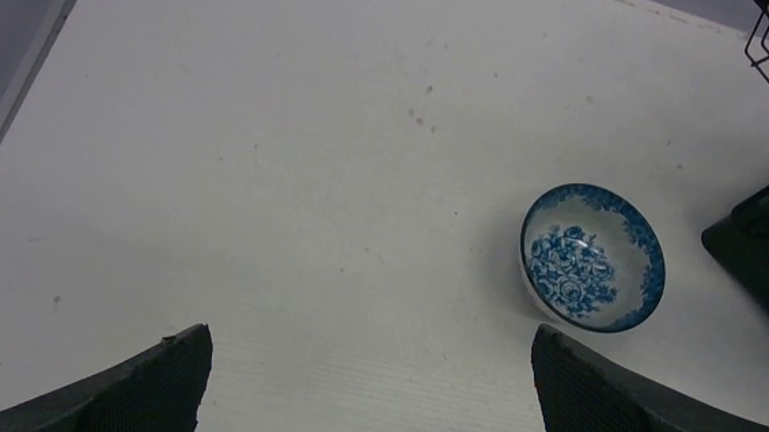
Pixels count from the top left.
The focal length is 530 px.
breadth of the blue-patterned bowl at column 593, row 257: 0.12 metres
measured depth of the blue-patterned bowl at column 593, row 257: 0.44 metres
